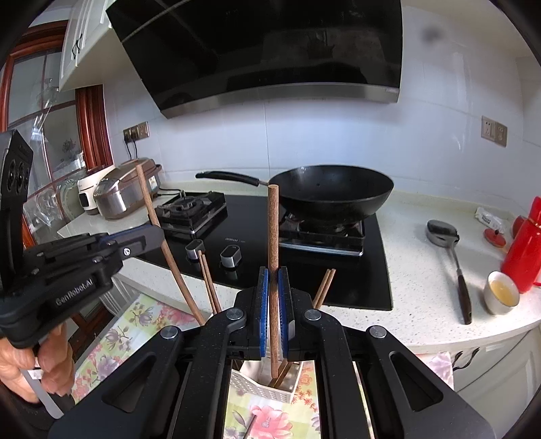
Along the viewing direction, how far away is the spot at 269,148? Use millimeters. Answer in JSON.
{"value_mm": 783}

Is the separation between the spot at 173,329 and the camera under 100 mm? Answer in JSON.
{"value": true}

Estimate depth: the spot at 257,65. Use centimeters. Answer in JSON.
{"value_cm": 49.6}

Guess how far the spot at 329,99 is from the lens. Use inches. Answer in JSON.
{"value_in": 24.4}

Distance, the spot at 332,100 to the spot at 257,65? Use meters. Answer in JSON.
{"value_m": 0.288}

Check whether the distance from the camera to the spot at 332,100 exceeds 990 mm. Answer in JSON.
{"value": false}

